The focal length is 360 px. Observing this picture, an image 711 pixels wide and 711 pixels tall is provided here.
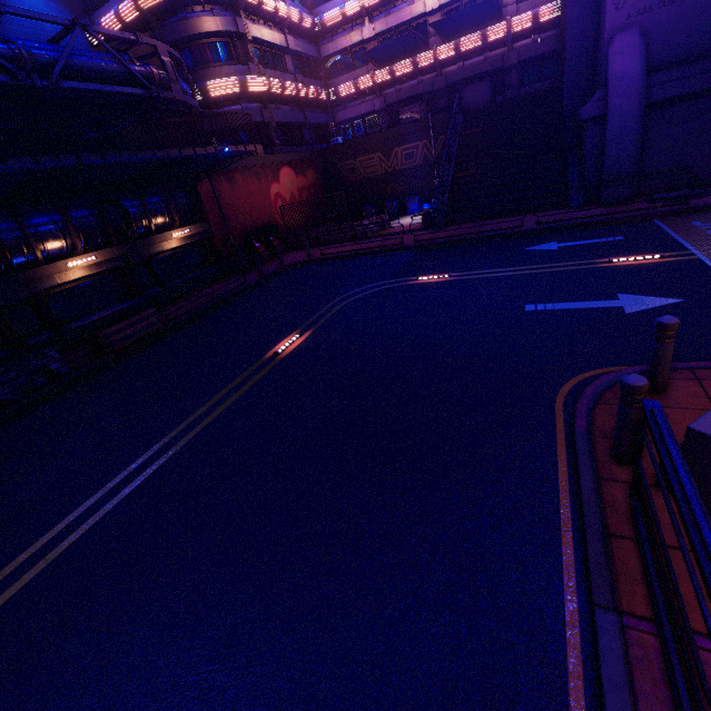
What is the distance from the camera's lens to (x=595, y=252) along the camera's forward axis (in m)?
11.0

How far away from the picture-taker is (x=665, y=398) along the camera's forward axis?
15.5 feet

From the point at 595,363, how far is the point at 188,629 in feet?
22.4

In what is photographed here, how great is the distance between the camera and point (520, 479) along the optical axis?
4.35 m

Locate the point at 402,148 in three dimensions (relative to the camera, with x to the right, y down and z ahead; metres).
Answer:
(3.50, -15.49, 26.65)

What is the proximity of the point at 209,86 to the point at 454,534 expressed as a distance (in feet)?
89.1

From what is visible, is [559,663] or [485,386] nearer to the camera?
[559,663]

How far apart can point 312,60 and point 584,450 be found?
36448 mm

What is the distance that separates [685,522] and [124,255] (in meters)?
19.2

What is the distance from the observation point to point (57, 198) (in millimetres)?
13440

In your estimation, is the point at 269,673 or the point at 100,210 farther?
the point at 100,210

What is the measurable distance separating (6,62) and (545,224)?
19.5 metres

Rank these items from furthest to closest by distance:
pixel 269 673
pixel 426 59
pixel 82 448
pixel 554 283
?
pixel 426 59 > pixel 554 283 > pixel 82 448 > pixel 269 673

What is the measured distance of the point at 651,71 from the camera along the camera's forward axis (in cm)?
1401

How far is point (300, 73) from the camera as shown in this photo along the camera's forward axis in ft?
93.3

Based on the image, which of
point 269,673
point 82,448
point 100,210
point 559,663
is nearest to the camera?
point 559,663

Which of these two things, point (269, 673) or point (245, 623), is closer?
point (269, 673)

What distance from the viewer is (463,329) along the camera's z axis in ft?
27.2

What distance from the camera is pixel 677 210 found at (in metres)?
12.6

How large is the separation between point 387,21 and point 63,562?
36.1 meters

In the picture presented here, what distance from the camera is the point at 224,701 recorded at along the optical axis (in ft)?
9.98

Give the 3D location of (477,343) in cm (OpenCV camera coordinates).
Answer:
(260, -26, 757)

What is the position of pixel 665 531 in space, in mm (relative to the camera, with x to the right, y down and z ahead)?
(2856, 1618, 3273)
